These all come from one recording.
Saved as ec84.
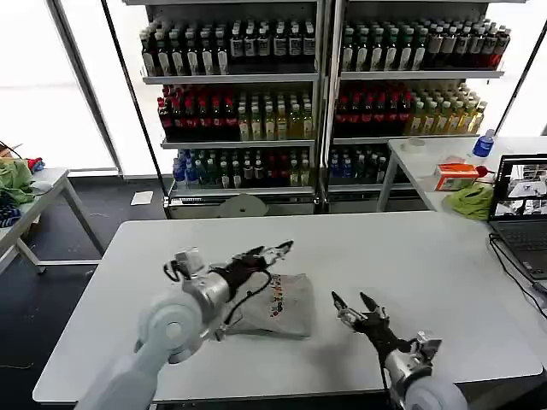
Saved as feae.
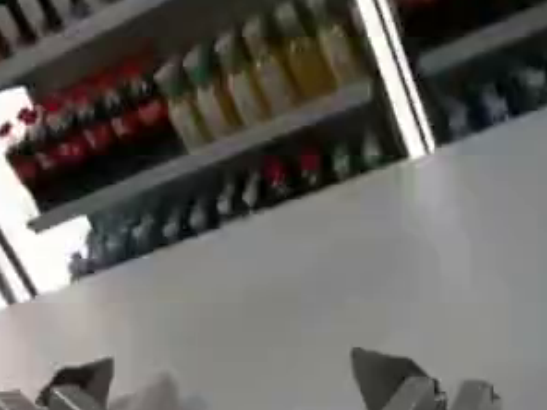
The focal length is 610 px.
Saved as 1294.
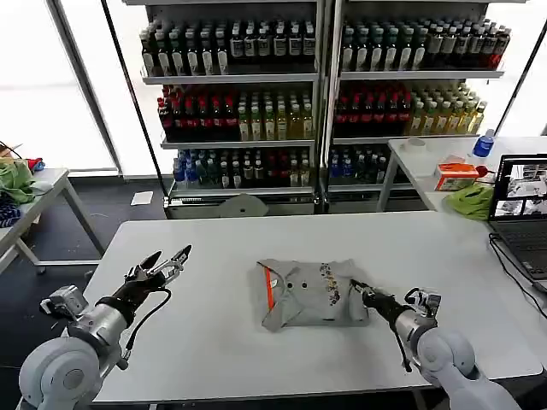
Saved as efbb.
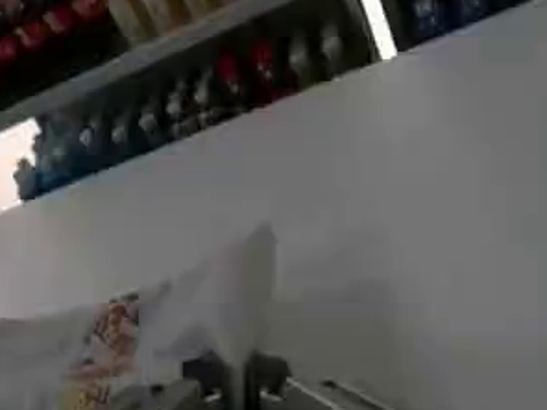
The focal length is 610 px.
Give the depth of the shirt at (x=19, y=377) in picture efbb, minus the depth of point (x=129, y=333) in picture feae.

-16.7 cm

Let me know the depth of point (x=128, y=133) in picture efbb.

~136.1 cm

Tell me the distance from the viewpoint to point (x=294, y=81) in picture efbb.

~127.9 cm

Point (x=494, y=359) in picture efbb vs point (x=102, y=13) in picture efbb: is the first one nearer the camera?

yes

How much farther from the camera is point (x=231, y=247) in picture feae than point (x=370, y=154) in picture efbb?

18.3 cm

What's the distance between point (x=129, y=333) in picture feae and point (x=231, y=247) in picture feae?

~12.9 cm

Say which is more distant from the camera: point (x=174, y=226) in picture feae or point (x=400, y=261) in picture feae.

point (x=174, y=226) in picture feae

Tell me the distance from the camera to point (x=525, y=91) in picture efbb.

~37.3 cm

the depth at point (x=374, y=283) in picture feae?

~40.7 cm

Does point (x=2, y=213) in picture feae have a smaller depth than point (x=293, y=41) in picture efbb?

no

